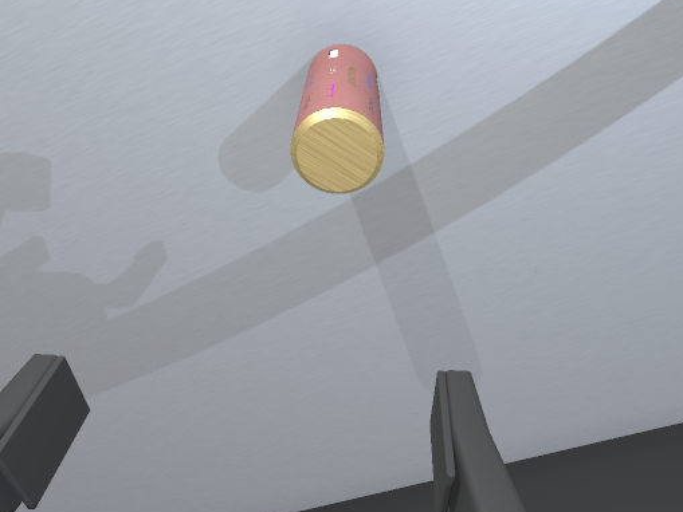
Lateral offset, tool tip to the surface at (87, 46) in cm? Round it. Write numbers in words. -> left nineteen centimetres
I want to know how far the can is from the camera. Give it in cm. Round it. Write numbers in words. -> twenty-eight centimetres
The surface at (447, 26) — depth in cm? Round it. Write numbers in words. -> thirty-eight centimetres
